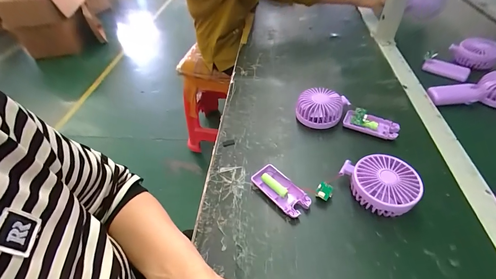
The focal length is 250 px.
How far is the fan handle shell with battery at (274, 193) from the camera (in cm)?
38.3
